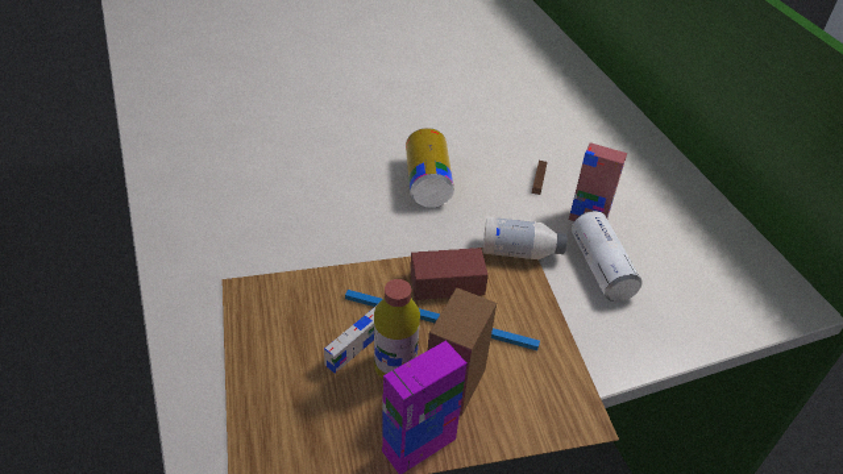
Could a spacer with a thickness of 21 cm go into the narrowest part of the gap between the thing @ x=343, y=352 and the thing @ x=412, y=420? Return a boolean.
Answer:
false
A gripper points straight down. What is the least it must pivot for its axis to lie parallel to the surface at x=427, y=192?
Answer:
~0 deg
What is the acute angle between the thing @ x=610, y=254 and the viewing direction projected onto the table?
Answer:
~15 deg
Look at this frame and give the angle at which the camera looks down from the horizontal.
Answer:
~44 deg
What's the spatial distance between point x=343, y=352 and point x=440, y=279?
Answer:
~17 cm
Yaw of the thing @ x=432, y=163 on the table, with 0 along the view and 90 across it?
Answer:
~7 deg
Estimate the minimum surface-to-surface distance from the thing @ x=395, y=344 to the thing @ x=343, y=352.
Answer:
~2 cm
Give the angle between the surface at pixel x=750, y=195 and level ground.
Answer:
~90 deg
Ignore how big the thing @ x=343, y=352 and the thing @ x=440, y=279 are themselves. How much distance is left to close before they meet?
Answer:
~5 cm
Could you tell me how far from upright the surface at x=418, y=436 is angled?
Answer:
~0 deg
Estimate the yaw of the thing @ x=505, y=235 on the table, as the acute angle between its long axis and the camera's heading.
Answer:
~86 deg
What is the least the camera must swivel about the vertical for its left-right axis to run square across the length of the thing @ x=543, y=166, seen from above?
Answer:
~12 deg
